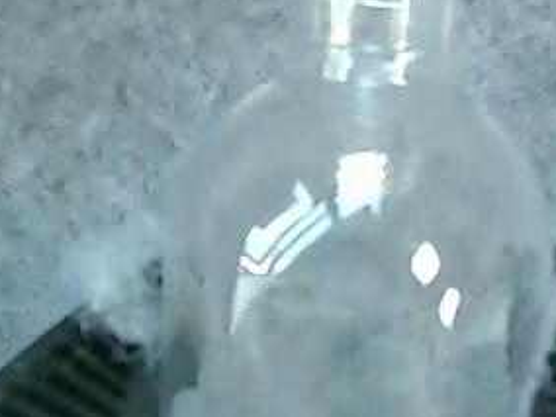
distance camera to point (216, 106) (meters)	0.179
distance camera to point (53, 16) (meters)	0.179
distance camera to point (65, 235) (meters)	0.186
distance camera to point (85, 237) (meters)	0.185
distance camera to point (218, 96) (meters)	0.179
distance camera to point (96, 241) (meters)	0.185
